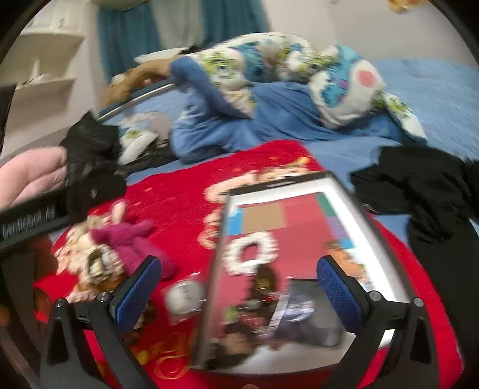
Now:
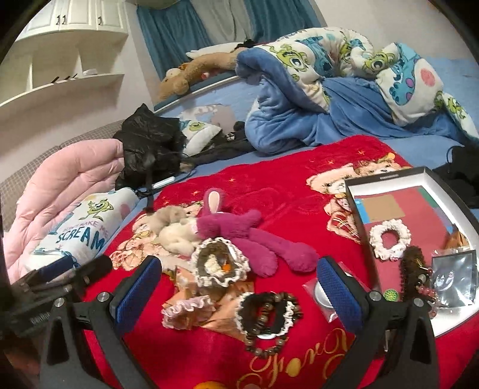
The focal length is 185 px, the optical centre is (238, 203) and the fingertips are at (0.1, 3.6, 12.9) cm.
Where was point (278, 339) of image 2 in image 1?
[134, 332]
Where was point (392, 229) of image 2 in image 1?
[256, 242]
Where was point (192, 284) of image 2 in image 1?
[82, 281]
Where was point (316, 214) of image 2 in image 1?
[196, 224]
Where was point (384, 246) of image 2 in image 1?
[240, 261]
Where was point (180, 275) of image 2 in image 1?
[81, 275]
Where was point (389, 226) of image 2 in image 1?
[254, 238]
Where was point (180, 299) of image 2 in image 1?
[74, 292]
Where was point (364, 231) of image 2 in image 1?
[221, 244]
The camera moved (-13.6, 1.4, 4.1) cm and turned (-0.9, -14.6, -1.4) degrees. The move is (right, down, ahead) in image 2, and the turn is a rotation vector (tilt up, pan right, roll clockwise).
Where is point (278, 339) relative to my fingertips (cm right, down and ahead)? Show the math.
In image 1: (134, 332)
Lens distortion: too large to triangulate
Depth by eye ≈ 15.6 cm
Right of the camera ≈ 4.3 cm
Down from the camera ≈ 14.8 cm
From the fingertips = (right, down, depth) - fingertips = (4.3, 14.8, 15.6) - (0.1, 3.6, 12.9) = (4.2, 11.2, 2.7) cm
Between the fingers? no
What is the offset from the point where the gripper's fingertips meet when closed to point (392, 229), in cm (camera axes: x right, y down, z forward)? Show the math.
In image 1: (256, 242)
Lens distortion: too large to triangulate
Depth by eye ≈ 20.8 cm
Right of the camera ≈ 23.5 cm
Down from the camera ≈ 4.1 cm
From the fingertips = (right, down, depth) - fingertips = (23.5, 4.1, 20.8) - (0.1, 3.6, 12.9) = (23.4, 0.5, 7.9) cm
Between the fingers? no
